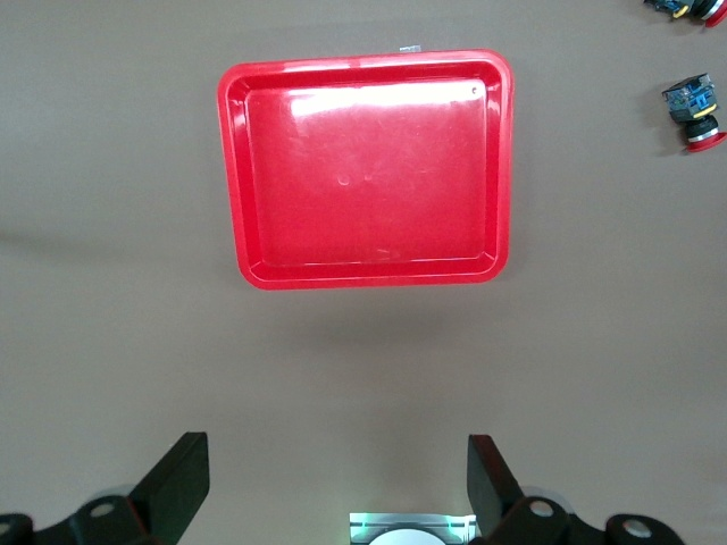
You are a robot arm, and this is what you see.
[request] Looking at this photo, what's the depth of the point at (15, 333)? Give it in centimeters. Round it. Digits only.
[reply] 63
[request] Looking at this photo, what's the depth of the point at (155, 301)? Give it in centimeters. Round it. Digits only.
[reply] 60
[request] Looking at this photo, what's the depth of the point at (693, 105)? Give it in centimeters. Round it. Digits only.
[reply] 48
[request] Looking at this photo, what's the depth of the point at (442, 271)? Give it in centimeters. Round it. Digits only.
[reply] 55
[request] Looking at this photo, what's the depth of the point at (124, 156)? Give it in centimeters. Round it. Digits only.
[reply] 55
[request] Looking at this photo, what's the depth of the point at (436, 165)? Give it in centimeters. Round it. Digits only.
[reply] 53
